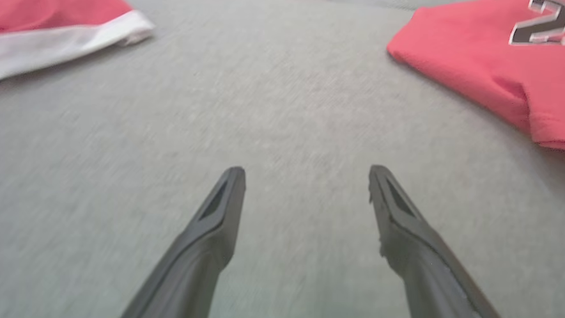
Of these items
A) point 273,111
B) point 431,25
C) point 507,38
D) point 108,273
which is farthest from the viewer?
point 431,25

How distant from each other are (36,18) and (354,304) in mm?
265

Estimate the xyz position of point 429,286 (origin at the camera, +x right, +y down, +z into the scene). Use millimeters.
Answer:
(32, 28, 66)

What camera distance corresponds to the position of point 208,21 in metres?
0.300

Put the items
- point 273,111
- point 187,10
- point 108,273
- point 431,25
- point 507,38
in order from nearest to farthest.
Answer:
point 108,273 < point 273,111 < point 507,38 < point 431,25 < point 187,10

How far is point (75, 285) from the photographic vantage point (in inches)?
5.07

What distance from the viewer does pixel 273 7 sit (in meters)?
0.338

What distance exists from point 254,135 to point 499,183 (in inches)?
5.59

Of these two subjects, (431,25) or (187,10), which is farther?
(187,10)

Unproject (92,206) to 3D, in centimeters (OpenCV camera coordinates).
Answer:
(-8.8, 2.2, 15.1)

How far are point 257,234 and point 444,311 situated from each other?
95 millimetres

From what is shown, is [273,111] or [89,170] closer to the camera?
[89,170]

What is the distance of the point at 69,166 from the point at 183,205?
6.6cm

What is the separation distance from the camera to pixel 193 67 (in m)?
0.233

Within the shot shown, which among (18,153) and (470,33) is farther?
(470,33)

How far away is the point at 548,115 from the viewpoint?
173mm

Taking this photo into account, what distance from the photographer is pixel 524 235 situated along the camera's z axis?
146 millimetres

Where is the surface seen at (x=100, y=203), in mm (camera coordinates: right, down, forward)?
(-86, 21, 153)

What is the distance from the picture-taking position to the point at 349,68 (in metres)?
0.239

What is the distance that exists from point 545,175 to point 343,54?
0.166 m

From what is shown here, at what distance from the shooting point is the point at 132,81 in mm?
218

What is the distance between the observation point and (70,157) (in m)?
0.171

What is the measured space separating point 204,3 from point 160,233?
0.938 ft
